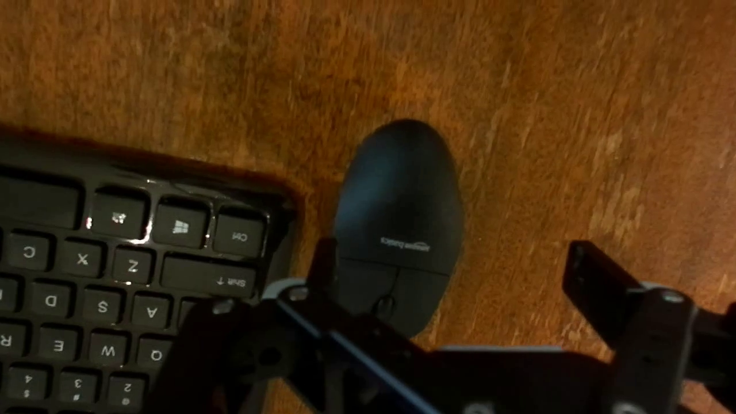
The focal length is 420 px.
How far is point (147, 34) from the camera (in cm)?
16.9
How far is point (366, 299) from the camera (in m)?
0.188
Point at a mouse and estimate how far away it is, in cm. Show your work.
Position in the image: (397, 227)
Edges: (336, 213), (462, 238)
Apparent size = sqrt((462 - 336)**2 + (238 - 213)**2) = 128 px
True size ~ 5.9 cm
Distance = focal length * true size / apparent size = 420 * 5.9 / 128 = 19.4 cm
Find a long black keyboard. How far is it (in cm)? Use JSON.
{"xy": [141, 233], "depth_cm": 17.2}
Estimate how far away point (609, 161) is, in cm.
21.9
